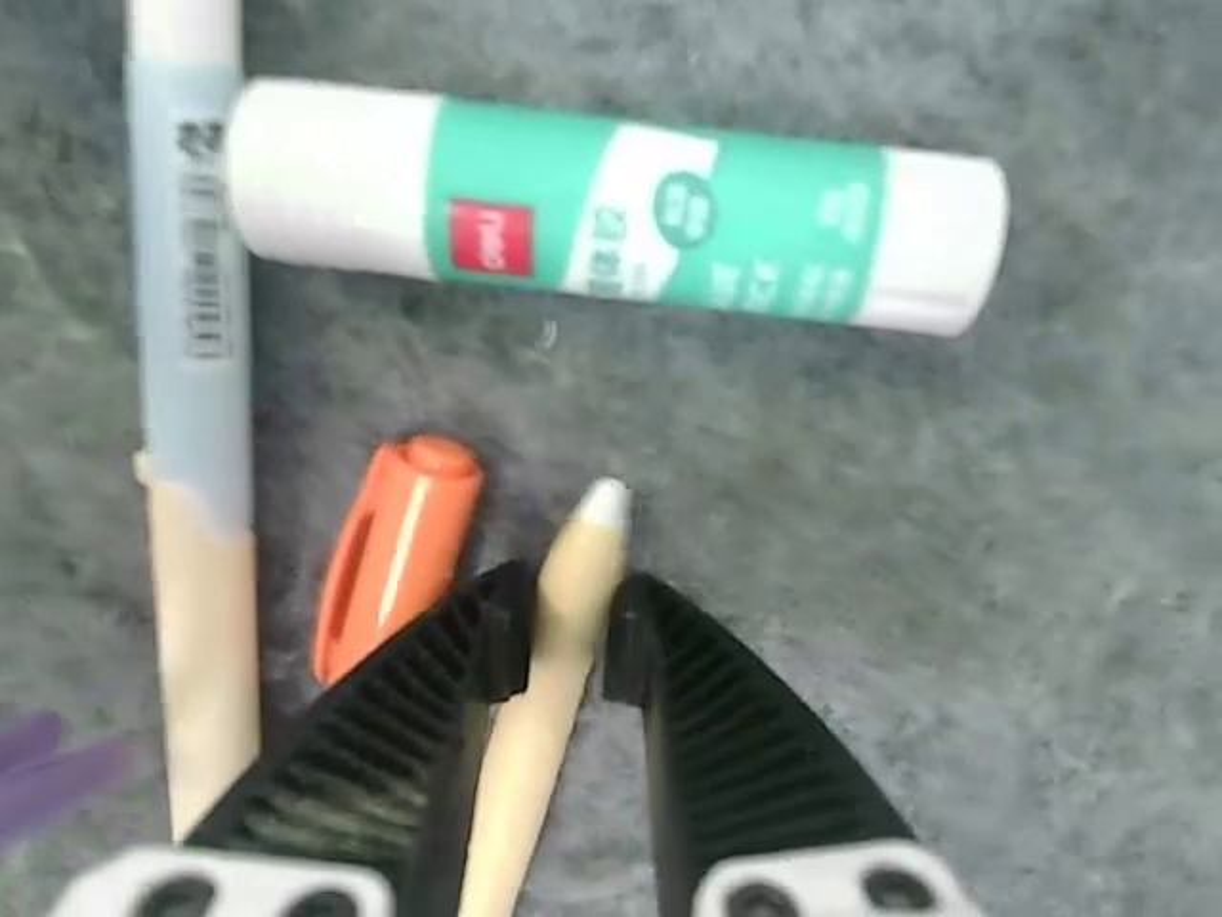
<question>Estimate the physical length of the green-and-white glue stick from the picture. I need it in millimeters. No need to be exact. Just the number.</question>
<answer>82</answer>
<question>How far is the green-and-white glue stick from where the picture was taken? I need it in millimeters. No need to be exact. Just the number.</question>
<answer>91</answer>
<question>Let's figure out how wide the green-and-white glue stick is. I need it in millimeters. No need to be exact. Just the number.</question>
<answer>18</answer>
<question>How far away does the pen at (x=184, y=42) sit from the point where this was shot? I need it in millimeters. No need to be exact. Just the number.</question>
<answer>96</answer>
